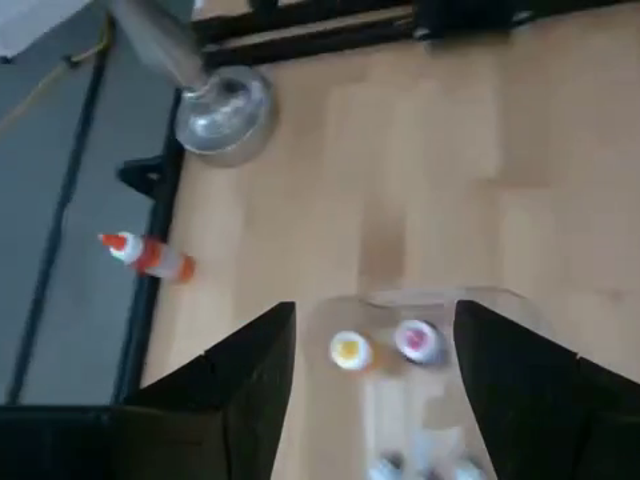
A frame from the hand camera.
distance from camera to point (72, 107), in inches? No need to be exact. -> 87 inches or so.
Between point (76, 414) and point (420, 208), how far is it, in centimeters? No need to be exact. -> That's roughly 43 centimeters.
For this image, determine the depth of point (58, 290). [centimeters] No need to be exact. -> Somewhere near 182 centimeters.
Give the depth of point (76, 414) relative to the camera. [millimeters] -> Its depth is about 35 millimeters.
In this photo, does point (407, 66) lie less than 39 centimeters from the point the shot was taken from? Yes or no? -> no
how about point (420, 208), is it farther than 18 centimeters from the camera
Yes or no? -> yes
